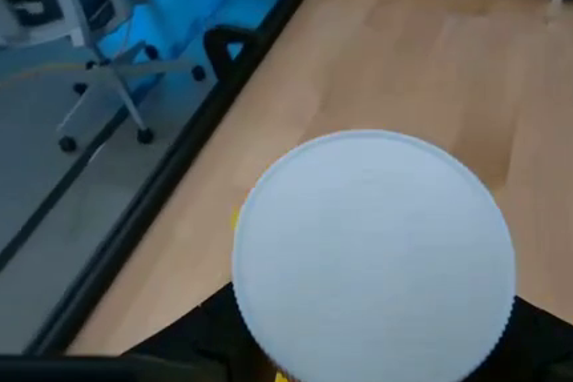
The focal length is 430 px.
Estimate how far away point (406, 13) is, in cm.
52.0
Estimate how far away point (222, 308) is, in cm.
7.4
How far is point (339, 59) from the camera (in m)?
0.491
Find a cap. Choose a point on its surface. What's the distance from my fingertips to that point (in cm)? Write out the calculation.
Where the fingertips would meet: pixel (341, 272), depth ≈ 11.0 cm
Cap: pixel (374, 262), depth ≈ 6.6 cm
Forward = object depth - fingertip depth = 6.6 - 11.0 = -4.4 cm
Right of the fingertips ≈ 0.1 cm
Down from the fingertips ≈ -0.9 cm
Total distance = √(forward² + right² + down²) = √((-4.4)² + 0.1² + (-0.9)²) = 4.5 cm
